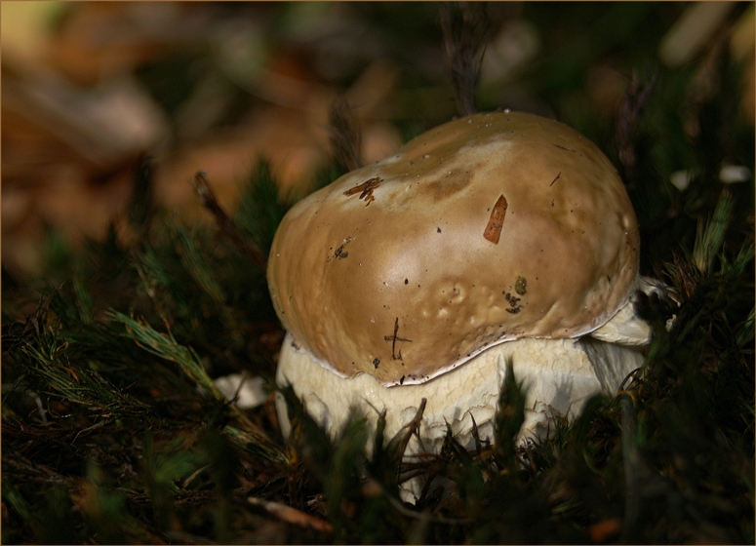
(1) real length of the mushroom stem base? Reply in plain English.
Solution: Around 6.9 centimetres, longest side.
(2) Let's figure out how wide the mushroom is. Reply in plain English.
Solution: About 7.0 centimetres across.
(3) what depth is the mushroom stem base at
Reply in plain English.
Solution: Its depth is about 15.6 centimetres.
